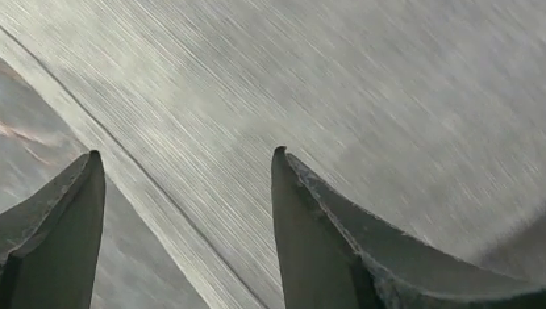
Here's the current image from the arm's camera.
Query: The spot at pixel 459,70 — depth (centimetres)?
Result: approximately 18.1 centimeters
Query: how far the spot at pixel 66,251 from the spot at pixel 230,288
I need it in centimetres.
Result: approximately 11.7 centimeters
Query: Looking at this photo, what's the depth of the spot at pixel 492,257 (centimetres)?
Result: approximately 18.8 centimeters
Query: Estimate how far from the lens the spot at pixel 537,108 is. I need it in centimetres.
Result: approximately 17.8 centimeters
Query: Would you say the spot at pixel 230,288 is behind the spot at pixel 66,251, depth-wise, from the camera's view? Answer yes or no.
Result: yes
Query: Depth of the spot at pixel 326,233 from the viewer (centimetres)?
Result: approximately 9.4 centimeters
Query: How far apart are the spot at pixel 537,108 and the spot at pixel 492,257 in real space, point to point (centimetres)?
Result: approximately 4.7 centimeters
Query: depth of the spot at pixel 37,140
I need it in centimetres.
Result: approximately 22.1 centimeters
